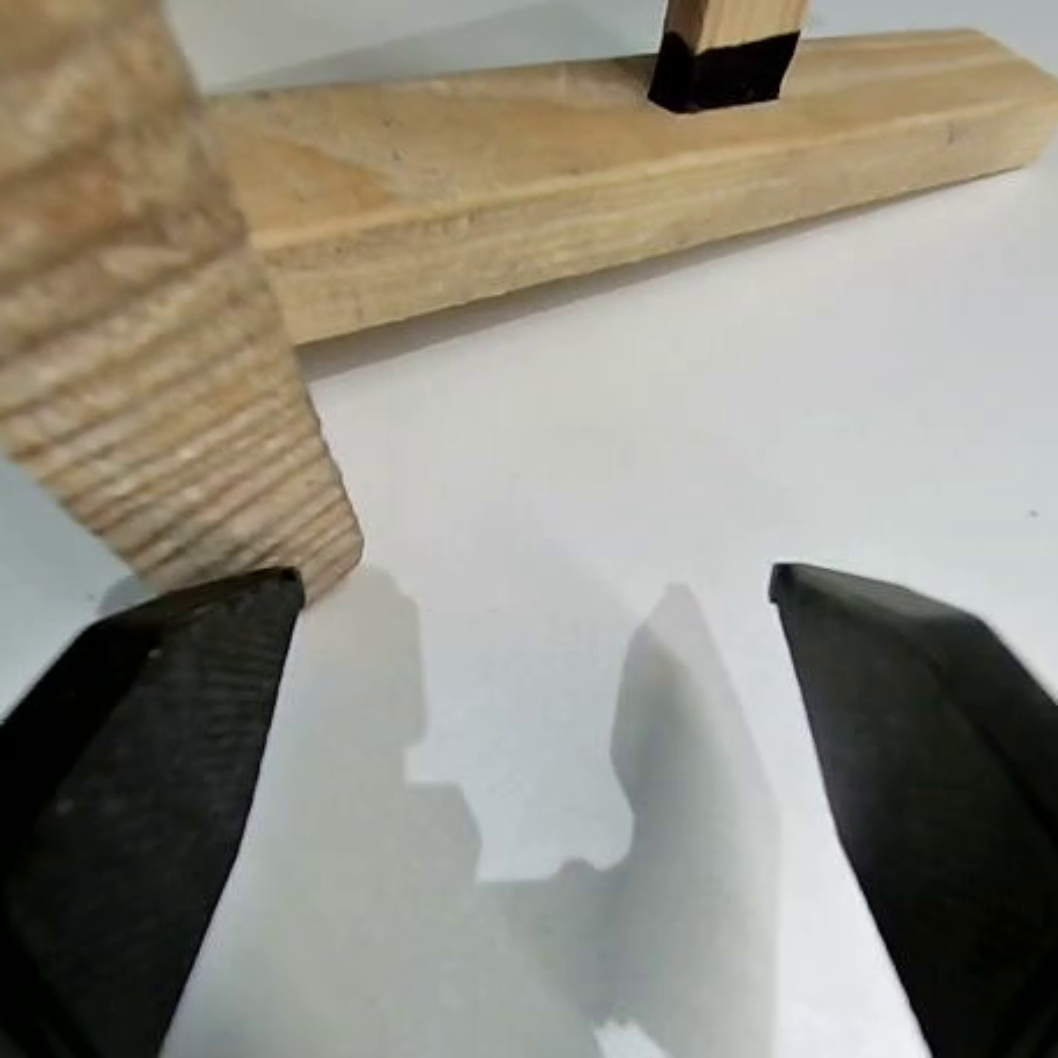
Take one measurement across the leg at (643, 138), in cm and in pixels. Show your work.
Real size: about 4.4 cm
Edge pixels: (635, 55), (656, 258)
Size in the image = sqrt((656 - 635)^2 + (258 - 55)^2) = 204 px
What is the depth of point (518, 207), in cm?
12.2
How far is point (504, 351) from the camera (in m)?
0.146
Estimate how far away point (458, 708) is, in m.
0.108
